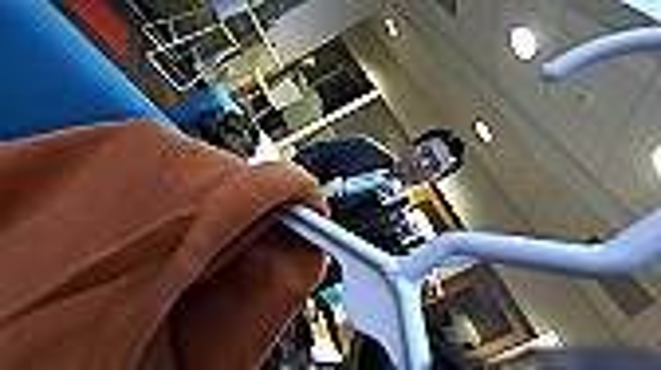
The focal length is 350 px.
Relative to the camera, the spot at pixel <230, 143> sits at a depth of 187 cm.
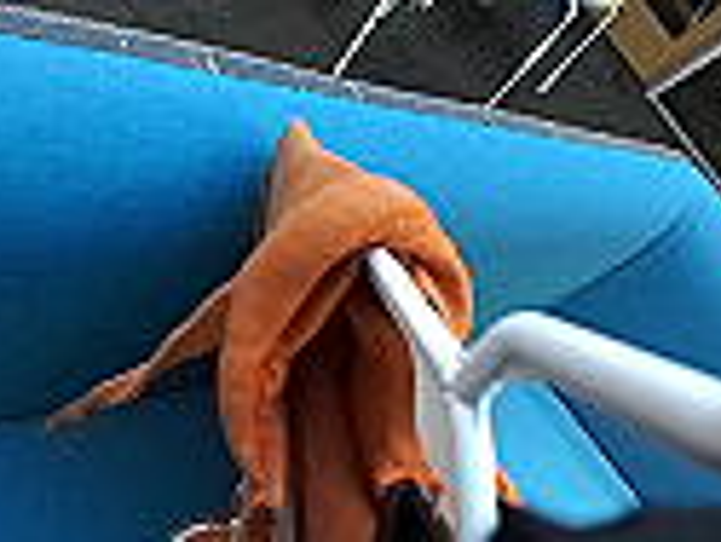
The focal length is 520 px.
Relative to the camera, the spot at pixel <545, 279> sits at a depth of 66 cm.
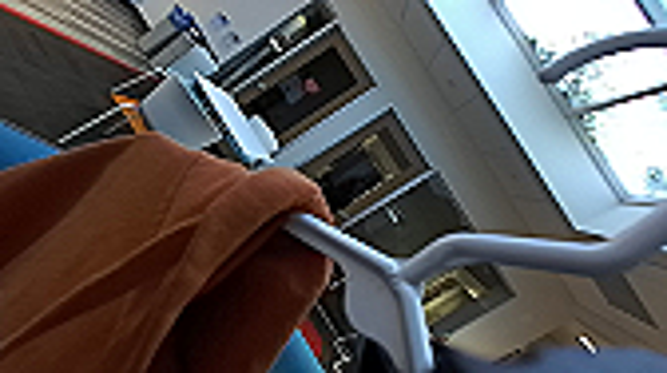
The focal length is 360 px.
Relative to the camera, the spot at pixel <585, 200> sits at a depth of 307 cm.
